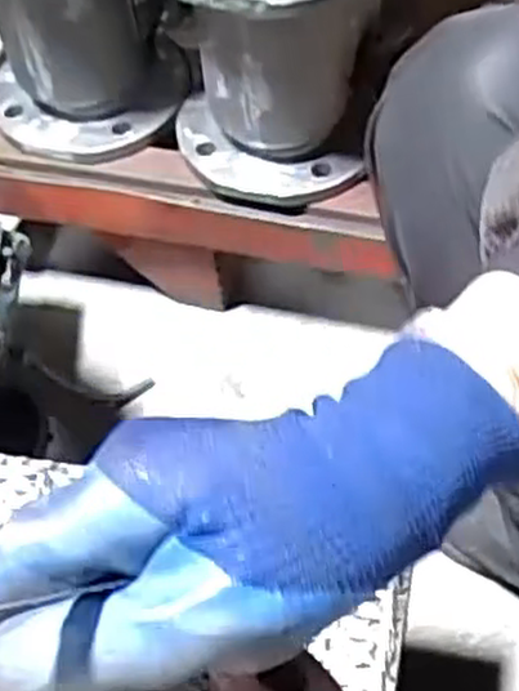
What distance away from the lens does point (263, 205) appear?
0.816 metres

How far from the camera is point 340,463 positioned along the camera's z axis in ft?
0.799

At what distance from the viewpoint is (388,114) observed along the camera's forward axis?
1.319 ft

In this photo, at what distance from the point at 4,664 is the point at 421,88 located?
27.5 centimetres

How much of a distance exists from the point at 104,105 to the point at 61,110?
0.128 feet

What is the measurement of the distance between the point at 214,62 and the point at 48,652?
1.887 feet

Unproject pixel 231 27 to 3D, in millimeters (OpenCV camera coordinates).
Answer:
(-20, -226, 684)

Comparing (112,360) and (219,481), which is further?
(112,360)

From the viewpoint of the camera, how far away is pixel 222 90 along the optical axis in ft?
2.525

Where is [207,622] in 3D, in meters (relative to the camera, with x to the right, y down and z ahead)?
(-0.012, 0.066, 0.227)

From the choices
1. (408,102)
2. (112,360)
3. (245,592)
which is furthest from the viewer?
(112,360)

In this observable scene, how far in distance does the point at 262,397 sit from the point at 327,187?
0.199m

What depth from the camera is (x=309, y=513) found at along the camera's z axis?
0.236m

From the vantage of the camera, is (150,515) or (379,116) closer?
(150,515)

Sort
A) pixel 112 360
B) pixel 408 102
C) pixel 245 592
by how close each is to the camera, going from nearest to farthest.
pixel 245 592
pixel 408 102
pixel 112 360

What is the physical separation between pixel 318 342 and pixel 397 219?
0.497 meters

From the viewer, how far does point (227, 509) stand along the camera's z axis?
0.762 feet

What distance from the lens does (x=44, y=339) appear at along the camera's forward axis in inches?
36.35

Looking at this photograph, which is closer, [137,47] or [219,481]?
[219,481]

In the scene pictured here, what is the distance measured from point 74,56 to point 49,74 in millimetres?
27

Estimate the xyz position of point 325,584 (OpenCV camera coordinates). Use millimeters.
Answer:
(16, 59, 233)

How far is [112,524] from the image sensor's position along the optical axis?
23.7 cm

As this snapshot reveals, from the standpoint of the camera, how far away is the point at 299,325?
898mm
